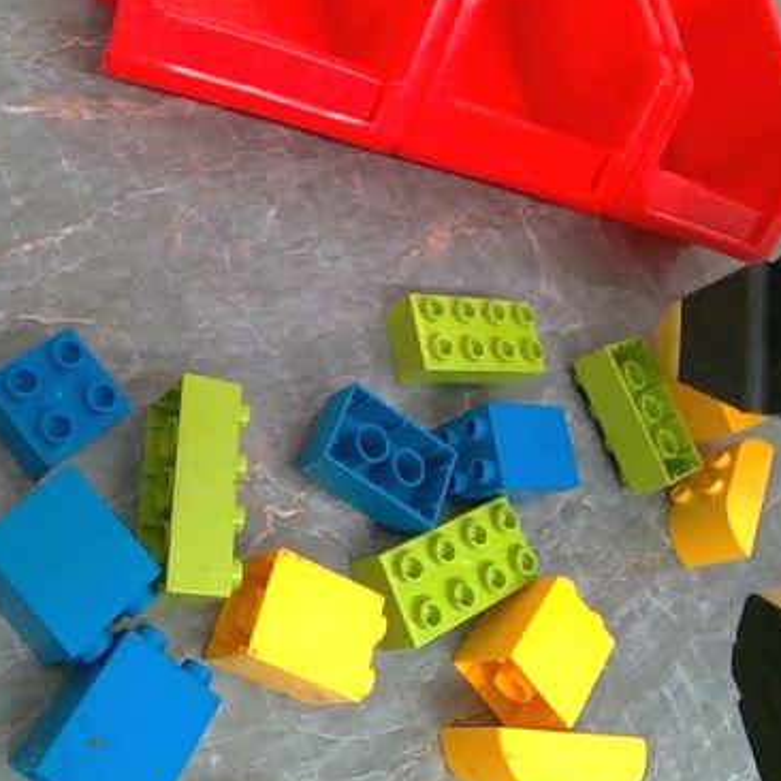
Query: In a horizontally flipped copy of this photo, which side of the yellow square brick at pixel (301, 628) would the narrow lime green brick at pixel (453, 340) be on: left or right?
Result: left
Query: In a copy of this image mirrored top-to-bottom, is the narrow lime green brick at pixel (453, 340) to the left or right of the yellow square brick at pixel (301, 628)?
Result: right
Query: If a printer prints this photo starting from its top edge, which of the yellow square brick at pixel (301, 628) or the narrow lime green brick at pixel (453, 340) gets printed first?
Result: the narrow lime green brick
